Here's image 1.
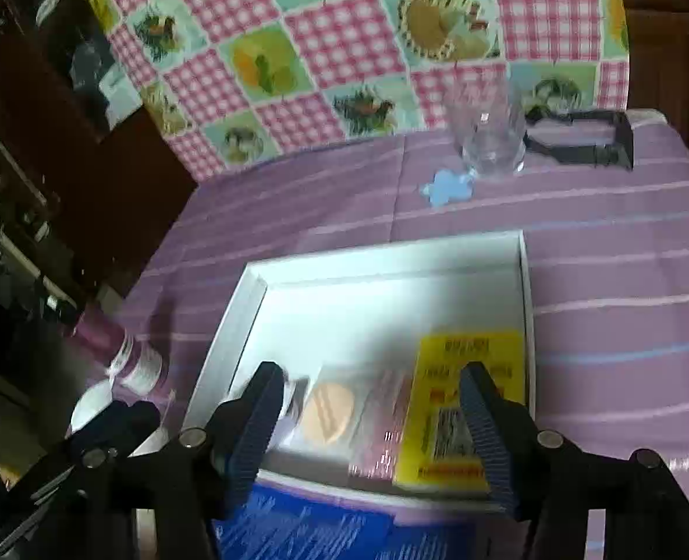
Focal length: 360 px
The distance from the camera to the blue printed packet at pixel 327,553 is 0.169 m.
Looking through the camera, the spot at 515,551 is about 0.148 m away.
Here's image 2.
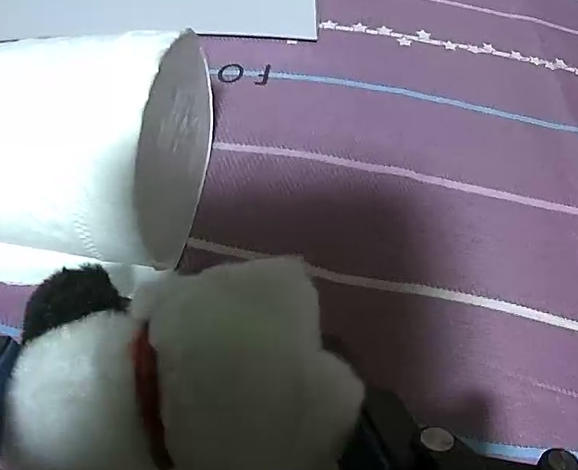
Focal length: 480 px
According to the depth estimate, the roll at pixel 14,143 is 0.104 m from the camera.
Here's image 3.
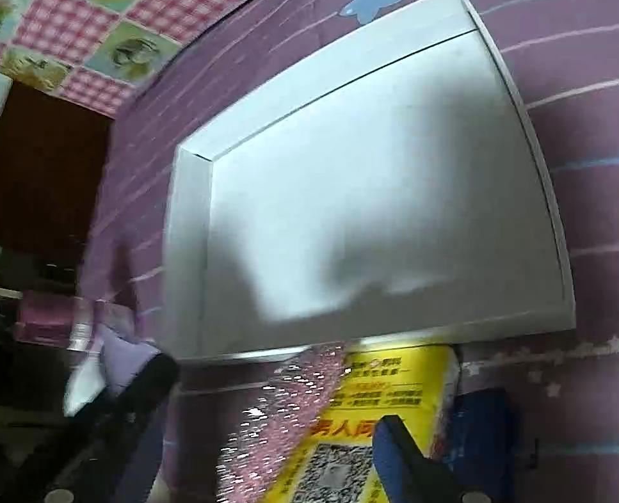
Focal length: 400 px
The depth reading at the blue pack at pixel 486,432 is 0.137 m.
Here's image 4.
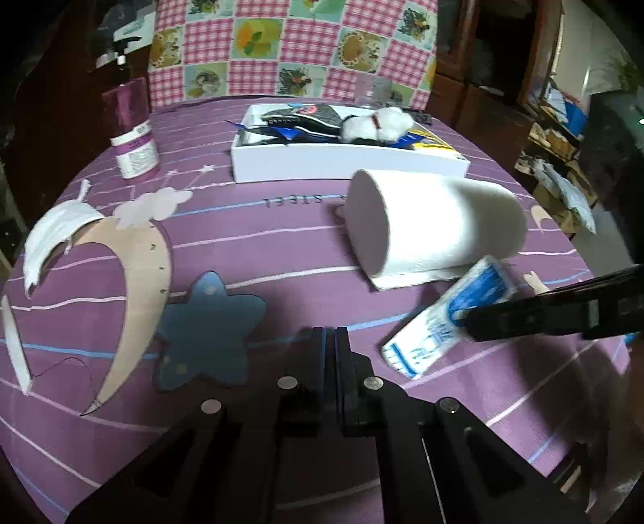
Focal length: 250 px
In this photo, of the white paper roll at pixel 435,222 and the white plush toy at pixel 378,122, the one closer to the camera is the white paper roll.
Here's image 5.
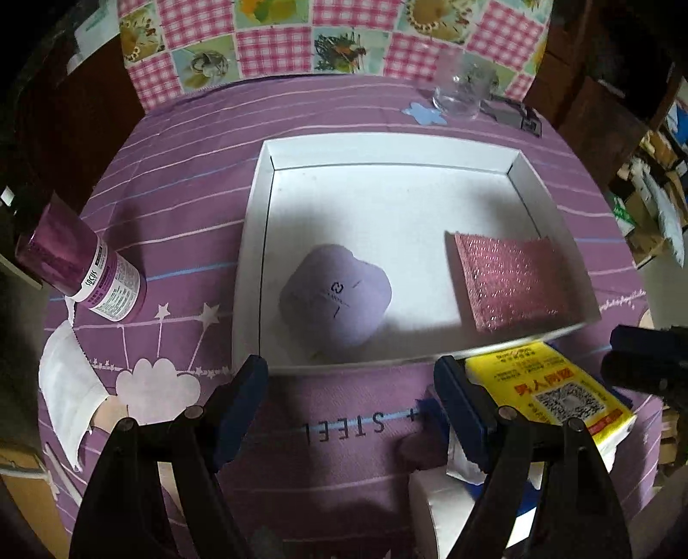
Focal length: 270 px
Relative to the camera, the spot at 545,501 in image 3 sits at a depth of 0.120 m.
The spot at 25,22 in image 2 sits 0.211 m from the camera.
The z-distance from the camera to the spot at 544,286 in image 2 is 0.144 m.
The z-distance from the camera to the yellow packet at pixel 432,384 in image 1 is 0.203 m.
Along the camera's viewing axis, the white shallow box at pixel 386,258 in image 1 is 0.309 m out.
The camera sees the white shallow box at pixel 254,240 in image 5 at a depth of 0.178 m.
